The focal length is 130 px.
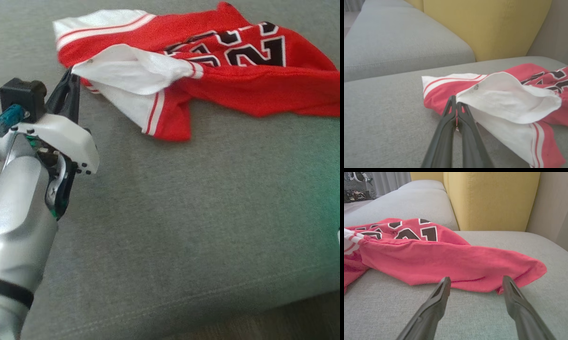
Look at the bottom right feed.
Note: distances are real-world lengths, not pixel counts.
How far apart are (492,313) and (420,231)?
0.574ft

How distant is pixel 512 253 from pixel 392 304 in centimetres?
18.0

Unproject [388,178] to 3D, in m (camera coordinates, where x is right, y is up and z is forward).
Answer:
(-1.504, 1.721, 3.276)

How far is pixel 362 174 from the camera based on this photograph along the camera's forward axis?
9.307 feet

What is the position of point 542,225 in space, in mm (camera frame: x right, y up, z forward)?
(360, 130, 511)

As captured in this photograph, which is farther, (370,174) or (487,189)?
(370,174)

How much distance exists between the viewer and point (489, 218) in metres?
0.545

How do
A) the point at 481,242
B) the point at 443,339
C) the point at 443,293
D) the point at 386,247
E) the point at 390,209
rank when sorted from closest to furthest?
1. the point at 443,293
2. the point at 443,339
3. the point at 386,247
4. the point at 481,242
5. the point at 390,209

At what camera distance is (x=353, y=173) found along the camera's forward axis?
2.799 meters

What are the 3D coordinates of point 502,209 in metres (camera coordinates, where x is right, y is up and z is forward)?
(0.189, 0.188, 0.529)

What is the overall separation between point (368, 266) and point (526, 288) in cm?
26.0

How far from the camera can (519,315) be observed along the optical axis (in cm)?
6.8

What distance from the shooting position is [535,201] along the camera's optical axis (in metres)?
0.540

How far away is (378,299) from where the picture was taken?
194mm

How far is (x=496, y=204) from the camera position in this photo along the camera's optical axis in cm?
51.6

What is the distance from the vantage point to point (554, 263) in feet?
0.861

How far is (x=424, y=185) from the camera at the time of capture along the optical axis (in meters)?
1.758

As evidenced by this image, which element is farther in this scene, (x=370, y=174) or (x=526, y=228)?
(x=370, y=174)

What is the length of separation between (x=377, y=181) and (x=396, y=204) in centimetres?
317.7

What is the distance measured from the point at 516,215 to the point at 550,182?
163 millimetres

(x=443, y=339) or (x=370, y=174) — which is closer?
(x=443, y=339)

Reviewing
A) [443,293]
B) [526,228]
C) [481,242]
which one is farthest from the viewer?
[526,228]
